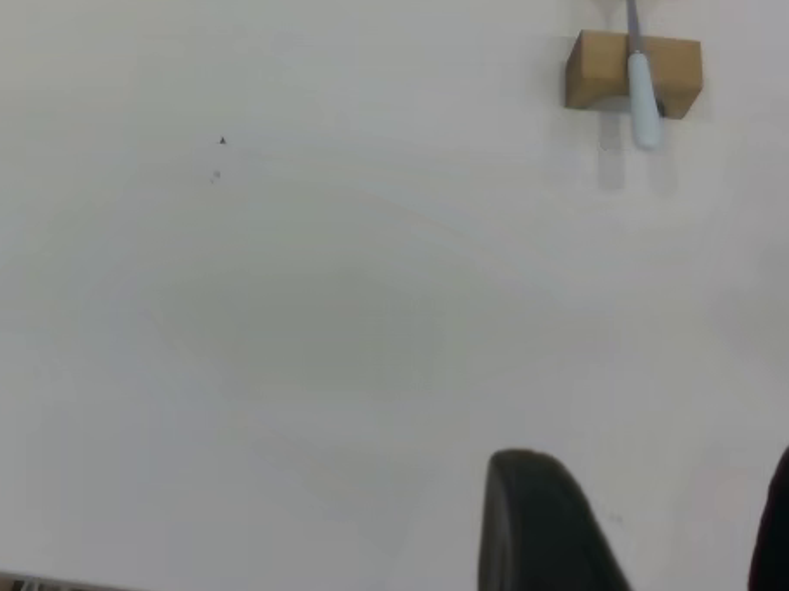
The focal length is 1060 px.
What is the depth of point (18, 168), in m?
0.554
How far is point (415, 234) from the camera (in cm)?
53.2
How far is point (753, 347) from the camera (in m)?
0.502
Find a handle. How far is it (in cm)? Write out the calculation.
Pixel: (642, 99)
Endpoints: (640, 52), (649, 149)
Span in pixels = √((649 - 640)² + (149 - 52)²) = 97 px
True span ≈ 5.0 cm
Distance = focal length × true span / span in pixels = 1060 × 5.0 / 97 = 54.6 cm
